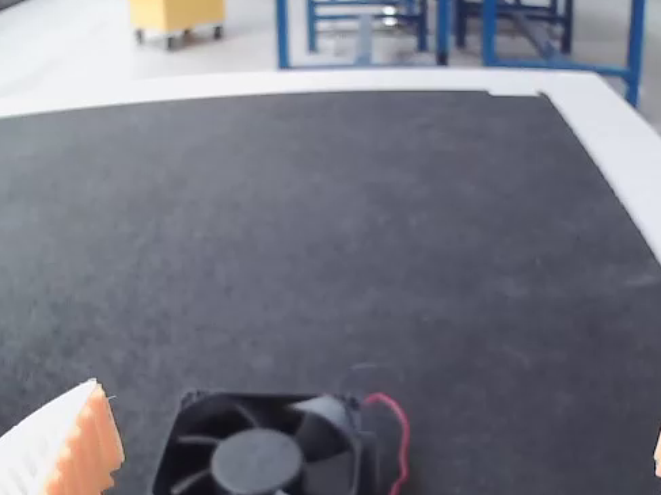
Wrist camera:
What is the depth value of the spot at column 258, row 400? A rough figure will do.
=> 367 mm.
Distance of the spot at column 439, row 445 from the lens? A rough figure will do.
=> 375 mm.
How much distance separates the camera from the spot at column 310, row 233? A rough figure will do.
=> 598 mm.
